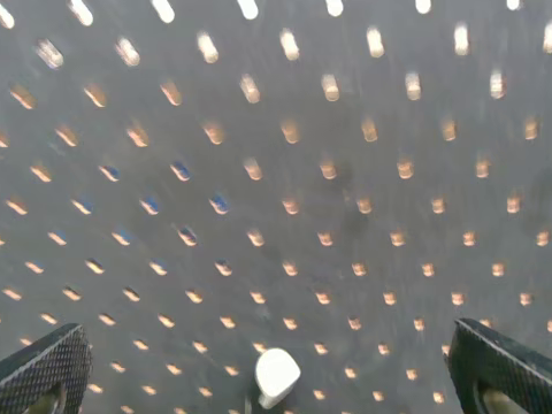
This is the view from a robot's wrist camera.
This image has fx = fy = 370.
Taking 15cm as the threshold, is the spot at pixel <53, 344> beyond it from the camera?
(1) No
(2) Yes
(1)
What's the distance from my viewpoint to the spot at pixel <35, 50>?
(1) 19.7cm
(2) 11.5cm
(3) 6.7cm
(2)
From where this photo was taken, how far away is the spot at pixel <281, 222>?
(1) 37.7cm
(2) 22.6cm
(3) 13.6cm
(3)
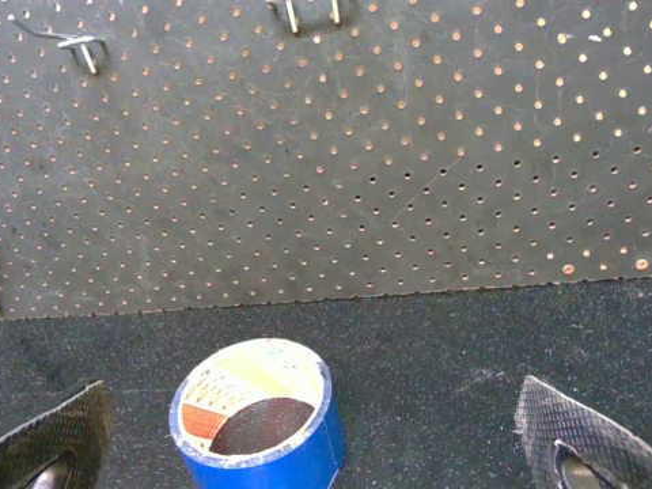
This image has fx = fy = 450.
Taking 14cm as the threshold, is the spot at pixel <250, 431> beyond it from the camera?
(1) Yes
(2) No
(1)
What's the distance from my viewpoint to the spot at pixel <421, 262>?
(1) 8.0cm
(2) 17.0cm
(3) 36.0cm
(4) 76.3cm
(3)
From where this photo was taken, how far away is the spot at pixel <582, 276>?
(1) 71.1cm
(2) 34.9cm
(2)
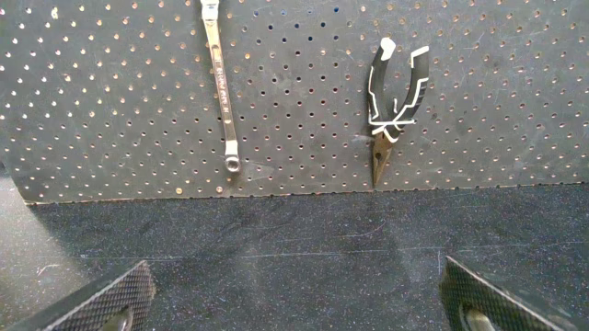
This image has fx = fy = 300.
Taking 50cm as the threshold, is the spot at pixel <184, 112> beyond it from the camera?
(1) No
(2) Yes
(1)
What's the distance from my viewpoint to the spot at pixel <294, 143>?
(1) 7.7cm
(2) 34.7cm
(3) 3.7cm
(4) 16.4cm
(2)
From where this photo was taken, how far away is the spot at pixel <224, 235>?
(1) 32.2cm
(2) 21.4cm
(1)
